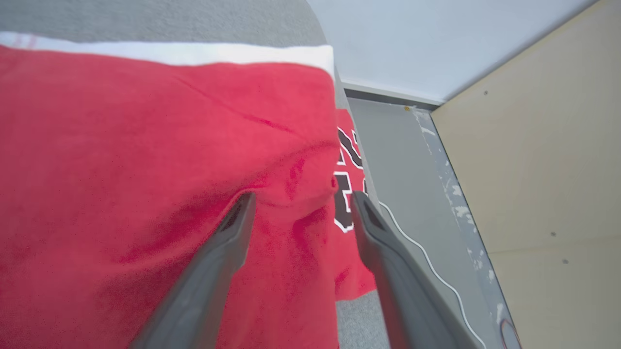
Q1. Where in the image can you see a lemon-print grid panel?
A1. I can't tell, because I don't see any lemon-print grid panel.

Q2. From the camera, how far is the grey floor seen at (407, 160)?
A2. 784 mm

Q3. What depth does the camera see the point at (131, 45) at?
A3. 162 mm

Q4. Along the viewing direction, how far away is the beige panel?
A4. 664 mm

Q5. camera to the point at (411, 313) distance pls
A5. 60 mm

